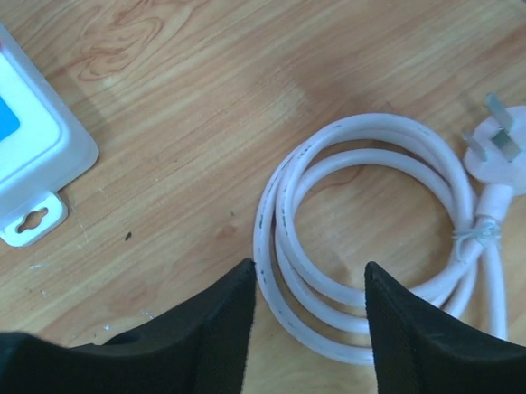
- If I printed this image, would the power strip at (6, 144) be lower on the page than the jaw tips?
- No
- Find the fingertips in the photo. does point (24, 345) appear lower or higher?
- Lower
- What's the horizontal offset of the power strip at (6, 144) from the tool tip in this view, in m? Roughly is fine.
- Left by 0.11 metres
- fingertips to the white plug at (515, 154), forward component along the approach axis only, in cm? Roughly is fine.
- Roughly 4 centimetres
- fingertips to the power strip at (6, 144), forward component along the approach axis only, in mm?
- Roughly 29 millimetres
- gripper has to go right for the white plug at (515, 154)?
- Yes
